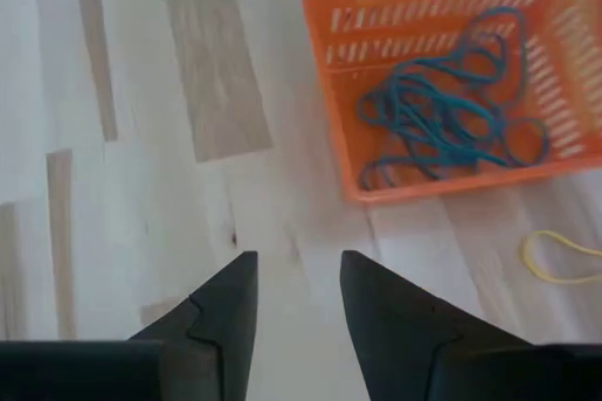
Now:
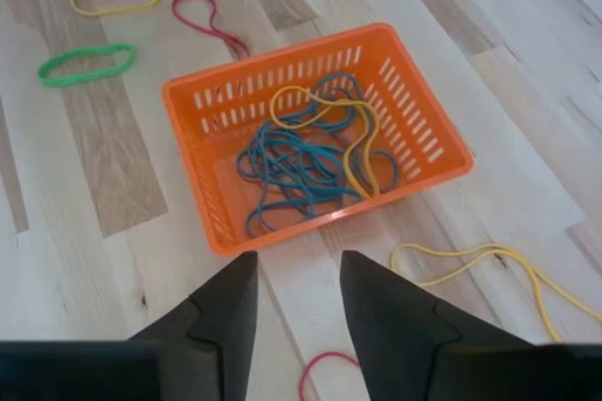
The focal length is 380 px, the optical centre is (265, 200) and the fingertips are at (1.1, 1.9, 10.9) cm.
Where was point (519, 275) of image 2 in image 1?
out of view
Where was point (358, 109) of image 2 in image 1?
[510, 64]
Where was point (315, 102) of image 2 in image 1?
[461, 47]
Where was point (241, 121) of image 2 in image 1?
[368, 57]
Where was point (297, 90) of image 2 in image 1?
[441, 30]
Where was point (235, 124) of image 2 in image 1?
[361, 60]
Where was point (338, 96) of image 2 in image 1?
[491, 44]
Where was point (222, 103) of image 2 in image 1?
[348, 32]
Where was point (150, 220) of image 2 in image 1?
[251, 152]
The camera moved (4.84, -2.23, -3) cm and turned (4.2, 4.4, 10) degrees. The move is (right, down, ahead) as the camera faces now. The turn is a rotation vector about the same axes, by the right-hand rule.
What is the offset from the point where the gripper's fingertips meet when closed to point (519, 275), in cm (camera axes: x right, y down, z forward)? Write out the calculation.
In image 1: out of view, so can't triangulate
Estimated depth ~ 24.6 cm
Right of the camera ~ 16.7 cm
Down from the camera ~ 4.9 cm
Offset = (right, down, depth) - fingertips = (16.7, 4.9, 24.6) - (1.1, 1.9, 10.9) = (15.6, 3.0, 13.7) cm
Between the fingers? no
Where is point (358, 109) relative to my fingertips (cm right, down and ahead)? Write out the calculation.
In image 1: (510, 64)
Lens distortion: small
Without the rotation = (510, 64) rotated by (-4.2, -4.4, -10) degrees = (442, 65)
Parallax in x = 442 - 358 = 84 px
Pixels from centre = 442 - 265 = 177 px
Depth = (focal length * move right - pixels from centre * move ahead) / parallax = (380 * 4.84 - 177 * (-3)) / 84 = (1839.2 - (-531)) / 84 = 2370.2 / 84 = 28.2 cm
Right of the camera = (x - centre x) * depth / focal length = (358 - 265) * 28.2 / 380 = 6.9 cm
Down from the camera = (y - centre y) * depth / focal length = (109 - 200) * 28.2 / 380 = -6.8 cm
Offset = (right, down, depth) - fingertips = (6.9, -6.8, 28.2) - (1.1, 1.9, 10.9) = (5.8, -8.7, 17.3) cm
Between the fingers? no
